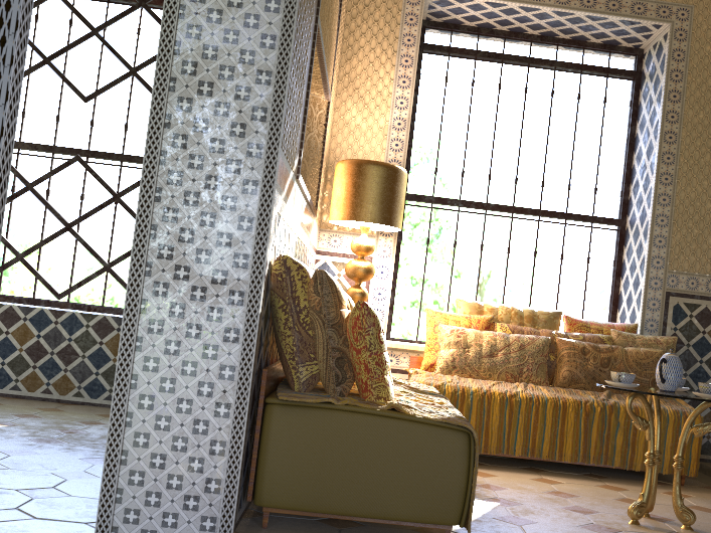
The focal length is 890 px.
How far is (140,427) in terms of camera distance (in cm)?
473

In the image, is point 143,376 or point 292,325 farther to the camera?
point 292,325

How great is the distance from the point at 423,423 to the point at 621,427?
3.94 metres

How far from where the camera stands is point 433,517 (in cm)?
507

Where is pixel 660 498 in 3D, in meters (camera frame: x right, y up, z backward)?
(2.65, -2.02, -7.56)

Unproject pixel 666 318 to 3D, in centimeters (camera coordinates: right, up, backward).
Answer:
(347, -58, -972)

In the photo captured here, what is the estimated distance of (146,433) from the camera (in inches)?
186

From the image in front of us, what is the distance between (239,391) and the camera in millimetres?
4713

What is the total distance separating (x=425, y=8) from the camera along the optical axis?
414 inches

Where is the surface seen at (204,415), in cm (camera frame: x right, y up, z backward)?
(-79, -78, -473)

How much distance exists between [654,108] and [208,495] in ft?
24.8

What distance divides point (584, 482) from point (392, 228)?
3.18 metres

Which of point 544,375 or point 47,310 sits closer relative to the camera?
point 544,375

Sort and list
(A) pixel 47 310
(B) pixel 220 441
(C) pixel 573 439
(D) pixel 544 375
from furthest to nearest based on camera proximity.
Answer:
(A) pixel 47 310, (D) pixel 544 375, (C) pixel 573 439, (B) pixel 220 441

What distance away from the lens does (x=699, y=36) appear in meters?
9.90

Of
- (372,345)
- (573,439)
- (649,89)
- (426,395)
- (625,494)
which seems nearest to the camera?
(372,345)

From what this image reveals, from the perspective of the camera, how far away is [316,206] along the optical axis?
8700mm

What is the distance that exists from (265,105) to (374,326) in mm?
1426

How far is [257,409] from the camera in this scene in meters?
5.60

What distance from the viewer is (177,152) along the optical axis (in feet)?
15.8

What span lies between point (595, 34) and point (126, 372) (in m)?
7.90

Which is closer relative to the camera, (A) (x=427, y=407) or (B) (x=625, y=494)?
(A) (x=427, y=407)

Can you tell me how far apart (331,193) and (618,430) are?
3.94 m
